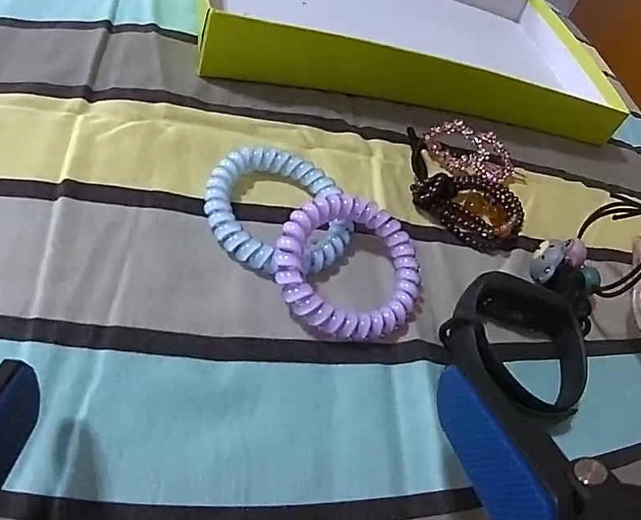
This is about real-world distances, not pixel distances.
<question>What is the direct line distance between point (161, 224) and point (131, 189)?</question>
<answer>0.7 inches</answer>
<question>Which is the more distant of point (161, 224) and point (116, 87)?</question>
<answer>point (116, 87)</answer>
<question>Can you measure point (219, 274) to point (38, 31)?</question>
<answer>5.9 inches</answer>
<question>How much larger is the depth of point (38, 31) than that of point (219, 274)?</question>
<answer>1.2 inches</answer>
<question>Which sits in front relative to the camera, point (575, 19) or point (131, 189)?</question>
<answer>point (131, 189)</answer>
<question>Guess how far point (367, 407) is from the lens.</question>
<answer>6.0 inches</answer>
